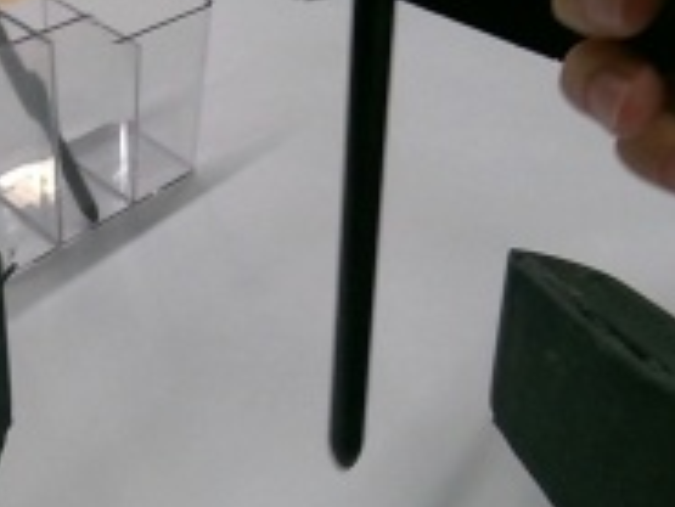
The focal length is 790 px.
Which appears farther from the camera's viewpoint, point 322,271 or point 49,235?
point 322,271

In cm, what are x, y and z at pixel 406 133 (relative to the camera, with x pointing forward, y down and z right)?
(42.8, -6.3, 3.4)

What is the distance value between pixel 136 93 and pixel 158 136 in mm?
30

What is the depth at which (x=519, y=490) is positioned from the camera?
27.8cm

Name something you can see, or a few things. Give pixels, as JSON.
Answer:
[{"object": "clear two-part holder", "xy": [38, 96]}, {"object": "handle", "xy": [359, 187]}]

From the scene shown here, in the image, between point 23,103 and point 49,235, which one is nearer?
point 23,103

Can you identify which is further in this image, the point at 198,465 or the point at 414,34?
the point at 414,34

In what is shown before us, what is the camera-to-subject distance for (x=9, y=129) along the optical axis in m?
0.259

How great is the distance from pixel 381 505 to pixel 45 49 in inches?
7.35

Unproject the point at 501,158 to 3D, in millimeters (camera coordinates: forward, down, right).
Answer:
(425, -48, 80)

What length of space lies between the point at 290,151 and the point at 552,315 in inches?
12.34

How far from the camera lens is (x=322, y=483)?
263mm

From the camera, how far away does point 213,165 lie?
0.379m

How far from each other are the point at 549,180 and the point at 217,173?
0.164m

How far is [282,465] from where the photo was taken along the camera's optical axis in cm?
26.4

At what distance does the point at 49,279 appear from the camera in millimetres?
303

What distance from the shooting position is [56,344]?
0.281 metres

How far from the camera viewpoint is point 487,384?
0.309 meters
